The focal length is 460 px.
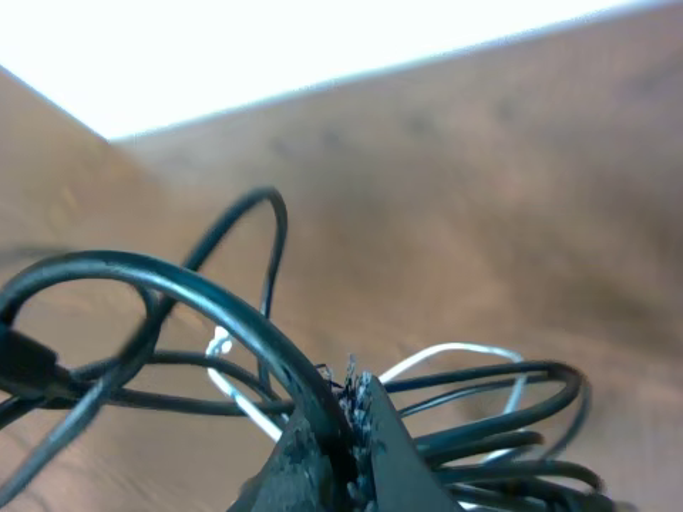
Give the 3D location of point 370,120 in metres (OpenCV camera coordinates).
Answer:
(0.034, -0.160, 0.542)

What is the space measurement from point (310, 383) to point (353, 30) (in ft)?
1.724

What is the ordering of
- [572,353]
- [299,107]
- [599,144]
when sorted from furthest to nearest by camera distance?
1. [299,107]
2. [599,144]
3. [572,353]

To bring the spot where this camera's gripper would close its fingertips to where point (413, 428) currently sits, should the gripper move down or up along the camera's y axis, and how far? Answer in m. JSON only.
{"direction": "down", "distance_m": 0.099}

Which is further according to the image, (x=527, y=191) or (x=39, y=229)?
(x=39, y=229)

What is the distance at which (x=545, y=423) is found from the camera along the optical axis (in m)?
0.312

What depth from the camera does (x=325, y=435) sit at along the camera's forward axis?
0.075m

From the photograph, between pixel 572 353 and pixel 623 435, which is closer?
pixel 623 435

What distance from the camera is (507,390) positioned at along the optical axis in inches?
13.11

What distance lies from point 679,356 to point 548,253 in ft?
0.357

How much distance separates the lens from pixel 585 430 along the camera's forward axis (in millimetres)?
298

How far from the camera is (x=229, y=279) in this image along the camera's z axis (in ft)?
1.800

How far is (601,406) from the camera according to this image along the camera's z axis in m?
0.300

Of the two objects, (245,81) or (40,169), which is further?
(40,169)

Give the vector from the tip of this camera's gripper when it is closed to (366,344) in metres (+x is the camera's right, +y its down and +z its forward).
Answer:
(0.024, 0.044, 0.316)

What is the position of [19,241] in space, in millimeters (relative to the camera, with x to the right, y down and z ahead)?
(-578, -27, 813)

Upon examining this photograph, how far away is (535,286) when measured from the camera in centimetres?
35.6

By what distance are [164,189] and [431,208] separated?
472mm

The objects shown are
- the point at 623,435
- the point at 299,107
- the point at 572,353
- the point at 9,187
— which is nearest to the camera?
the point at 623,435

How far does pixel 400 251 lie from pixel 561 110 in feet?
0.627

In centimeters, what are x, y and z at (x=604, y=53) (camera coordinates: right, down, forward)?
(23.8, -18.4, 41.7)

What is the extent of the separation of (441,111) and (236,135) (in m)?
0.329

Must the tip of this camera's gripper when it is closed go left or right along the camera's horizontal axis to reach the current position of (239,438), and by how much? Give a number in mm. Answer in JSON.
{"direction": "left", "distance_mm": 95}

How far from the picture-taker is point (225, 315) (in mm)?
80

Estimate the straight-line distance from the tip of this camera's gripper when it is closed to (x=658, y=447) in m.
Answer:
0.274

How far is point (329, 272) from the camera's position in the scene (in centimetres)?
47.1

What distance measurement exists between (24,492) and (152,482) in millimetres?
239
